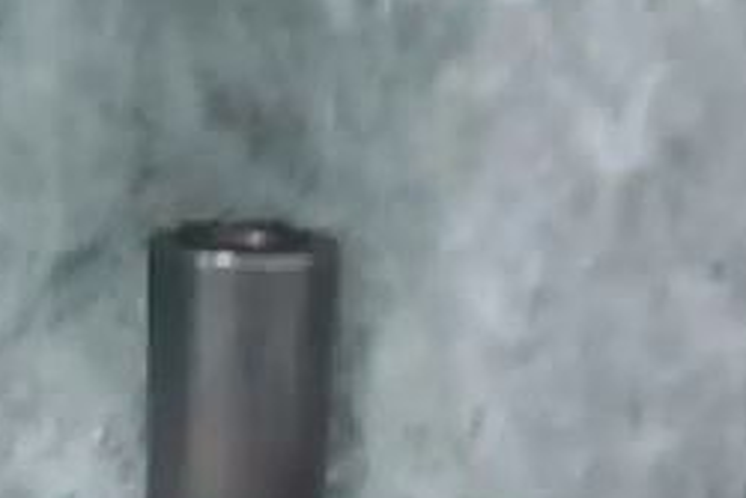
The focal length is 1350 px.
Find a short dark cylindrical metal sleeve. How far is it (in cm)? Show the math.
Pixel: (243, 410)
Edges: (147, 413), (329, 413)
Span in the image = 329 − 147 = 182 px
True span ≈ 1.9 cm
Distance from the camera = focal length × true span / span in the image = 1350 × 1.9 / 182 = 14.1 cm
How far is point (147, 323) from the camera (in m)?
0.140
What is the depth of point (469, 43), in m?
0.143
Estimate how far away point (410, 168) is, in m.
0.145
